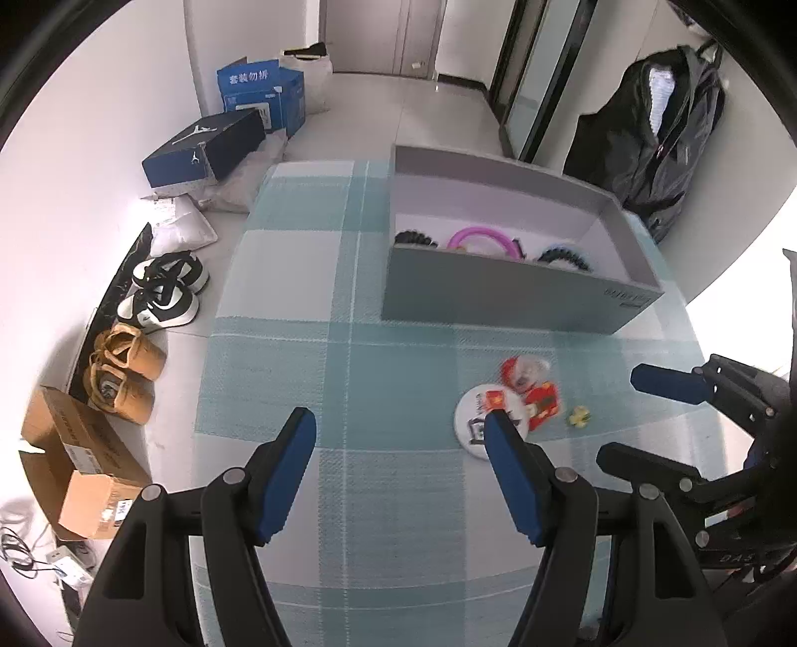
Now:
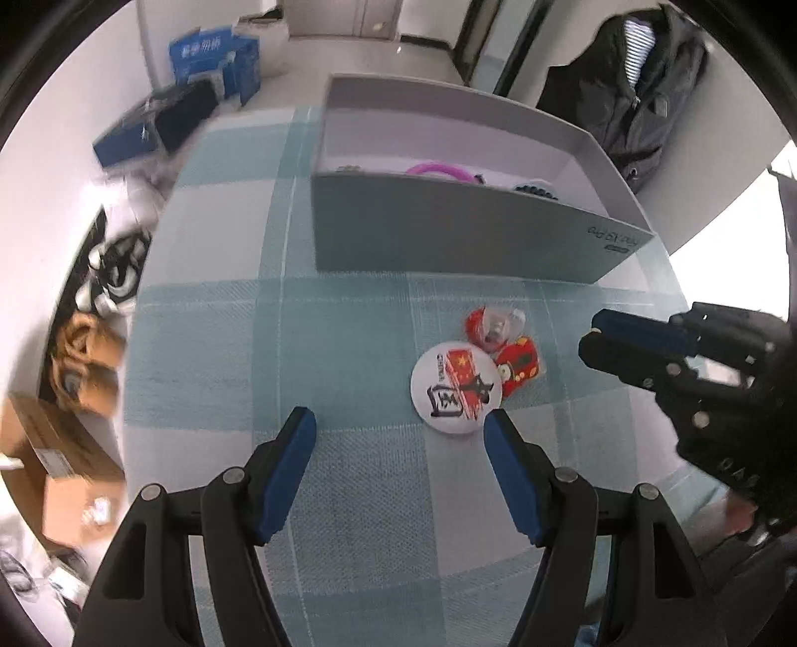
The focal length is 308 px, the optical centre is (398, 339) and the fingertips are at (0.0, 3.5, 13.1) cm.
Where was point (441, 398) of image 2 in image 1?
[478, 429]
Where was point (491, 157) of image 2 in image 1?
[527, 219]
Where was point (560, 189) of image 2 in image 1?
[585, 249]
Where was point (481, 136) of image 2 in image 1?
[519, 201]
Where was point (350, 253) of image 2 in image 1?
[411, 308]
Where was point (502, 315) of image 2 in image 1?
[532, 363]
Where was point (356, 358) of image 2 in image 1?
[410, 393]
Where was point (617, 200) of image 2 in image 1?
[635, 261]
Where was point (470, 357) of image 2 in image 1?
[504, 396]
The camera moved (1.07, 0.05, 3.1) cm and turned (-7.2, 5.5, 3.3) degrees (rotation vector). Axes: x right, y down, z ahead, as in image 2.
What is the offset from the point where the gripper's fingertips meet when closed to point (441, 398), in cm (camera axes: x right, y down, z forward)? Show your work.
In image 1: (478, 429)
Lens distortion: too large to triangulate
Estimated depth ≈ 12.9 cm
Right of the camera = (x − centre x) × depth ÷ focal length = (441 − 398) × 12.9 ÷ 308 = 1.8 cm
Down from the camera = (y − centre y) × depth ÷ focal length = (398 − 339) × 12.9 ÷ 308 = 2.5 cm
From the fingertips = (right, down, depth) − fingertips = (1.8, 2.5, 12.9) − (0.0, 3.5, 13.1) = (1.8, -1.0, -0.2) cm
Between the fingers? yes
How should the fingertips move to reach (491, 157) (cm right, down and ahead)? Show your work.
In image 1: (527, 219)
Lens distortion: too large to triangulate
Estimated depth ≈ 18.2 cm
Right of the camera ≈ 6.6 cm
Down from the camera ≈ -12.9 cm
From the fingertips = (right, down, depth) − fingertips = (6.6, -12.9, 18.2) − (0.0, 3.5, 13.1) = (6.6, -16.4, 5.1) cm
Between the fingers? no
